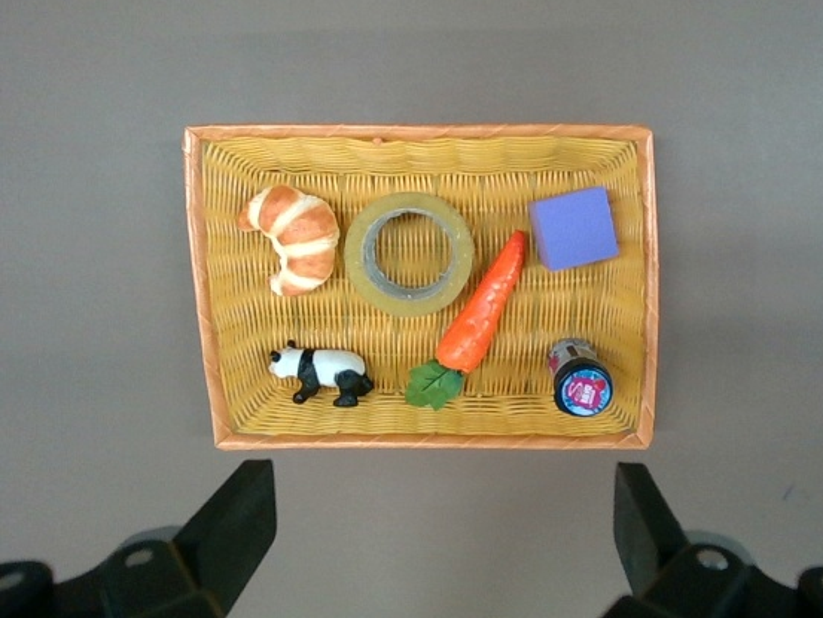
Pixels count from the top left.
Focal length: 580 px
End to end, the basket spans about 39.8 cm.
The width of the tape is 11.1 cm.
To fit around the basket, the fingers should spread 27.8 cm.
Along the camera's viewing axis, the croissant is 49.8 cm out.
